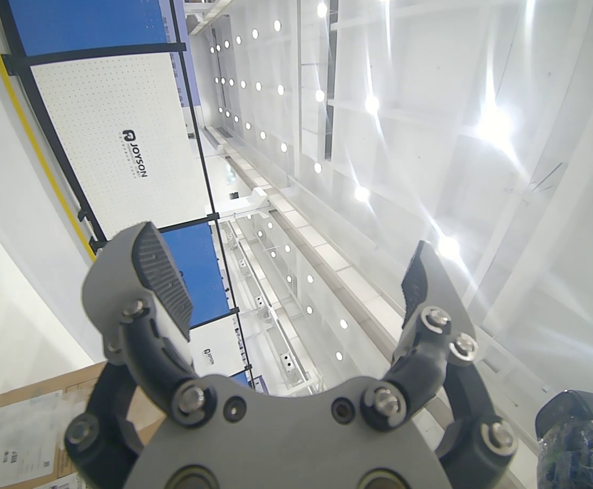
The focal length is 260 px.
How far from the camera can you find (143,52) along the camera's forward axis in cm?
168.1

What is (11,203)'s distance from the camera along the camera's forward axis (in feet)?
4.333

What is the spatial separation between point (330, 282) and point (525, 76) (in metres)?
4.789

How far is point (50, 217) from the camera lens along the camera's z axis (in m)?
1.695

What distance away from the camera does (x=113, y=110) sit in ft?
5.804

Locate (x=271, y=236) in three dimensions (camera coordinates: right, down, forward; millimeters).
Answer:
(-790, -249, 8132)

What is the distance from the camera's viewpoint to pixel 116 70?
1.670 metres

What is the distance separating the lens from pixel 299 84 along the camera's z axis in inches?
224.60

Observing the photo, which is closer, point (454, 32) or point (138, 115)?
point (138, 115)

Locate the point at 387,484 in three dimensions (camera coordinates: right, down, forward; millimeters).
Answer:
(17, 44, 47)

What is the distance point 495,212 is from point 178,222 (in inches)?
161.77

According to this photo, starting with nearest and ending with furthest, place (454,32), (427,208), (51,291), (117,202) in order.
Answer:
(51,291) → (117,202) → (454,32) → (427,208)

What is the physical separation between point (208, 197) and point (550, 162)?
3914 millimetres

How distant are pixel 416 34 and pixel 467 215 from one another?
276.6cm

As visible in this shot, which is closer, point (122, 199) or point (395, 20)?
point (122, 199)

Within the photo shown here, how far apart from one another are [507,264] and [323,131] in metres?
4.284

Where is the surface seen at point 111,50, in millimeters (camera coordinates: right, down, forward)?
(-1311, -1369, 1607)

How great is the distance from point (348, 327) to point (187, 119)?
17.176ft

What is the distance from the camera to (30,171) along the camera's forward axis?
1.549 m

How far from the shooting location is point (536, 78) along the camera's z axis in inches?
102.74

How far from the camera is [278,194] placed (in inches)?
314.09

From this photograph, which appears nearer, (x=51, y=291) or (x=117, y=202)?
(x=51, y=291)

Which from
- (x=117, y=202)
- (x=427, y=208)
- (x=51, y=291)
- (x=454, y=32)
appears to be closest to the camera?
(x=51, y=291)
